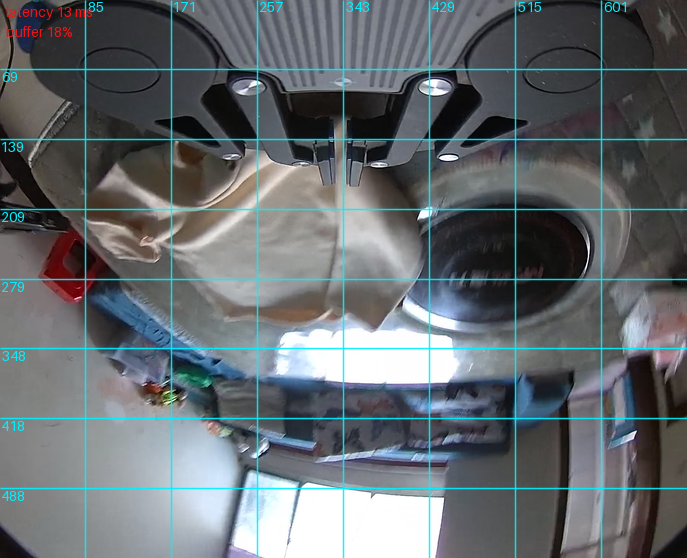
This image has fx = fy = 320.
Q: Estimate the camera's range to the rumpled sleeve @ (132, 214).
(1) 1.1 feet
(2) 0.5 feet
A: 1
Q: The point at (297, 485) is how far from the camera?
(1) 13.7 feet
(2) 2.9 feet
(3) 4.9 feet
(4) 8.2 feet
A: 4
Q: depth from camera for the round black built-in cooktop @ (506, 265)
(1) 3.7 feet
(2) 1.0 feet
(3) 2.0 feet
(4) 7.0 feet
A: 2
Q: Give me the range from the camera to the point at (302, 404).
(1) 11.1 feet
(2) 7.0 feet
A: 2
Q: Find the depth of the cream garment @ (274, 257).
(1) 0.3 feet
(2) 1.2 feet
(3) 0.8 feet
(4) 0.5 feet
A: 2
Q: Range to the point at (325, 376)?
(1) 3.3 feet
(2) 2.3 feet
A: 2
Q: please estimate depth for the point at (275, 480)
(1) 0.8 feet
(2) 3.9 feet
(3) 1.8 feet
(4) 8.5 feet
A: 4
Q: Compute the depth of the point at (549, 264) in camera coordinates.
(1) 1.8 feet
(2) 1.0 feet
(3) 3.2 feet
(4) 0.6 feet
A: 2
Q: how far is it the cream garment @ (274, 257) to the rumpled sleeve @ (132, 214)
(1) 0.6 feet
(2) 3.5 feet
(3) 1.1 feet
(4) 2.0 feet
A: 1
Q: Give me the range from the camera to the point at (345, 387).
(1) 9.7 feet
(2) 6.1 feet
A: 2
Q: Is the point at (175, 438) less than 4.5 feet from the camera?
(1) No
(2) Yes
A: 1
